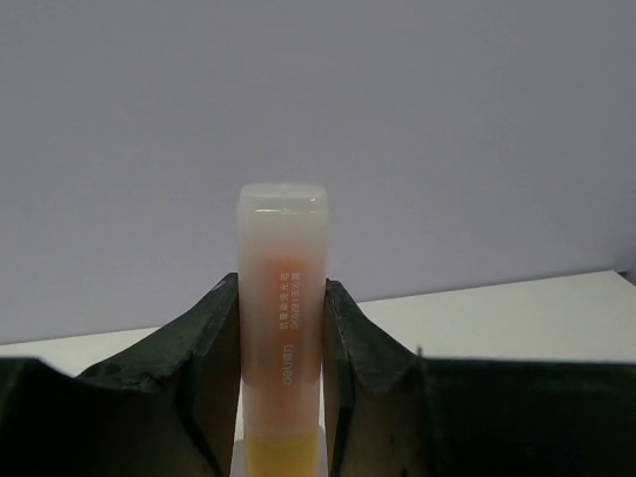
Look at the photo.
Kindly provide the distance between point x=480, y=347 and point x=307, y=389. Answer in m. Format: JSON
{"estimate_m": 0.402}
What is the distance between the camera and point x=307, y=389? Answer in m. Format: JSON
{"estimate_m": 0.130}
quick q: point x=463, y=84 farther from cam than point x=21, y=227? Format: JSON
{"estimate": true}
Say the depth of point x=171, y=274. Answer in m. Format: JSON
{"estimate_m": 0.407}
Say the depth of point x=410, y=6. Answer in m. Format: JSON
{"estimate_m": 0.347}
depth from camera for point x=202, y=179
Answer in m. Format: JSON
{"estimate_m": 0.367}
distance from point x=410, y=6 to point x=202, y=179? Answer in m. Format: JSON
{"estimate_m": 0.207}
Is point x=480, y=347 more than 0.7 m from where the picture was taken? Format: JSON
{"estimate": false}
